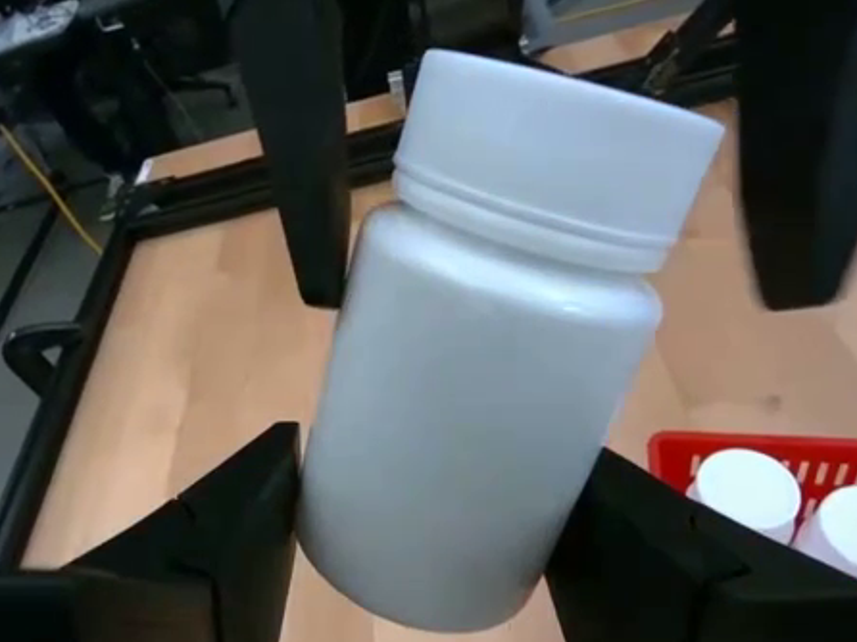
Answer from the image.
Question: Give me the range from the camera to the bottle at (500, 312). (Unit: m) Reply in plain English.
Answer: The distance from the camera to the bottle at (500, 312) is 0.070 m.

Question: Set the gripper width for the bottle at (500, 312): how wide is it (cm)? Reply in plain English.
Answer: The bottle at (500, 312) measures 3.7 cm across.

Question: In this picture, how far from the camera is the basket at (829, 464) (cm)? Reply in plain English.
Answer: The camera sees the basket at (829, 464) at a depth of 27.4 cm.

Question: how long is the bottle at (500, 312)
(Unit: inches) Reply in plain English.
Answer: The object referred to as the bottle at (500, 312) is roughly 2.8 in long.

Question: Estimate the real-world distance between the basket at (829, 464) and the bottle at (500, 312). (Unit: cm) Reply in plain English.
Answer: From the basket at (829, 464) to the bottle at (500, 312) it is 29.1 cm.

